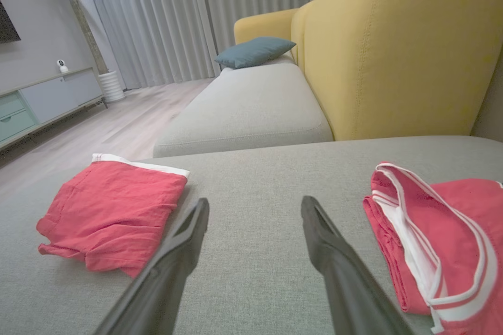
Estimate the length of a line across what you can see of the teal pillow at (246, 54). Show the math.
Physical size ~ 51.8 cm
Edges: (221, 64), (289, 40)
Size in pixels = sqrt((289 - 221)**2 + (64 - 40)**2) = 72 px
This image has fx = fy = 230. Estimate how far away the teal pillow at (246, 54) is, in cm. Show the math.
Distance from the camera = focal length * physical size / size in pixels = 230 * 51.8 / 72 = 165.5 cm
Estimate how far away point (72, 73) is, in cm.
237.9
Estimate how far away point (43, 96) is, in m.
2.058
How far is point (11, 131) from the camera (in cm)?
179.5
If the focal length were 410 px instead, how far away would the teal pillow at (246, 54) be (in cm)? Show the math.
Distance from the camera = focal length * physical size / size in pixels = 410 * 51.8 / 72 = 295.0 cm
